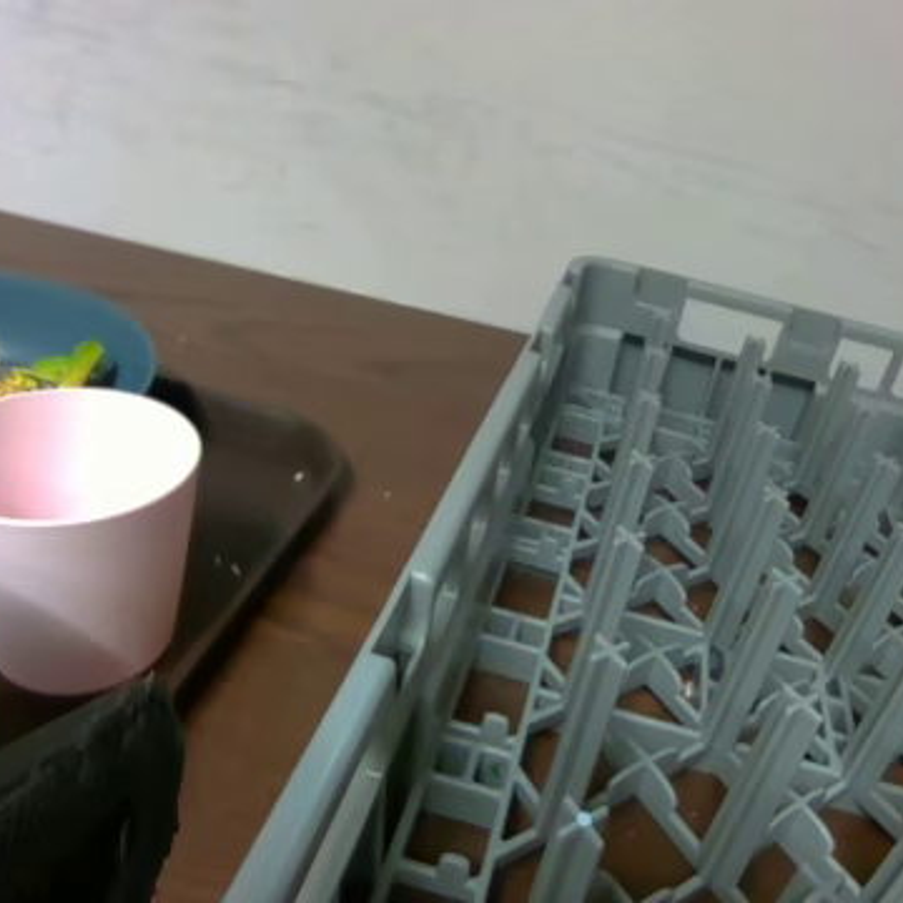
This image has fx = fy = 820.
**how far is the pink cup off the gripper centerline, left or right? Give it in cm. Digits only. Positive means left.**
17.8

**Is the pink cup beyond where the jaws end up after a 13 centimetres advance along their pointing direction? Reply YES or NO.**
YES.

